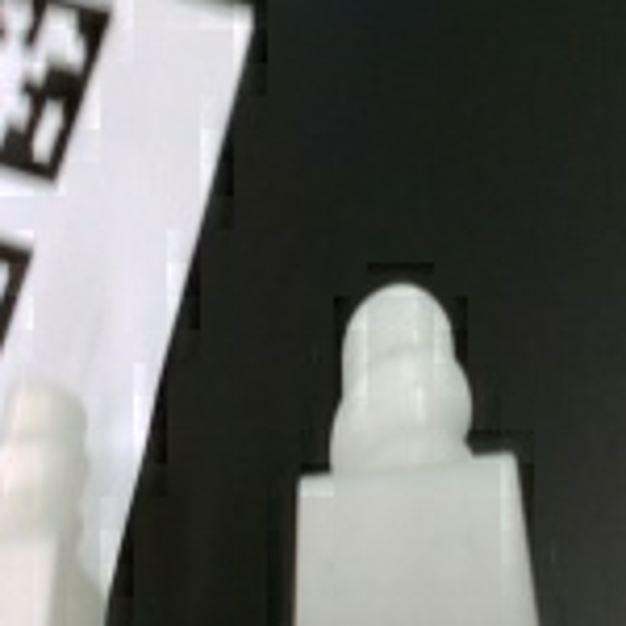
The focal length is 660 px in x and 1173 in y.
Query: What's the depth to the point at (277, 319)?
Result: Roughly 0.200 m from the viewpoint.
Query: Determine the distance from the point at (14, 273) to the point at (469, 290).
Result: My estimate is 0.139 m.
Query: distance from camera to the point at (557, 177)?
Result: Estimated at 0.204 m.
